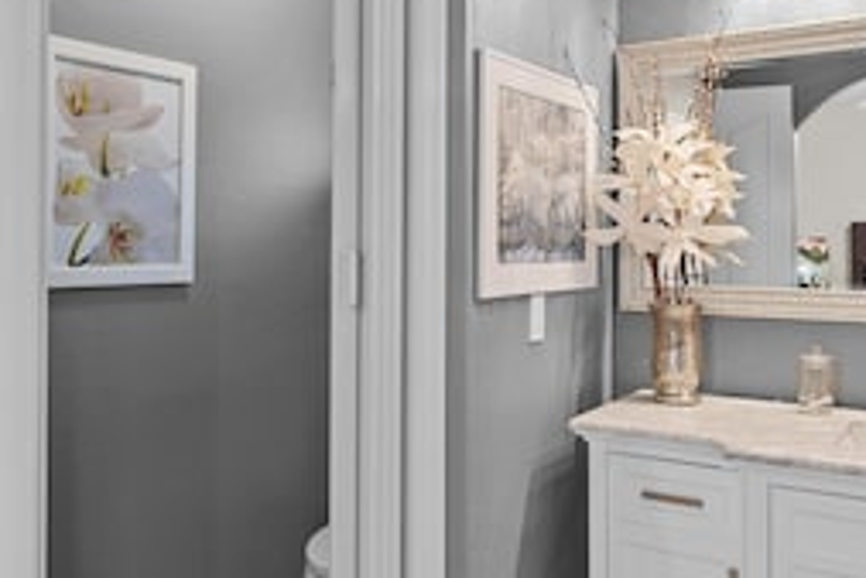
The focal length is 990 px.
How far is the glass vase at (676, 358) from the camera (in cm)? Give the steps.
Endpoints: (676, 300), (676, 404)
True span ~ 27.7 cm
Apparent span = 404 - 300 = 104 px
Depth = focal length * true span / apparent span = 990 * 27.7 / 104 = 263.7 cm
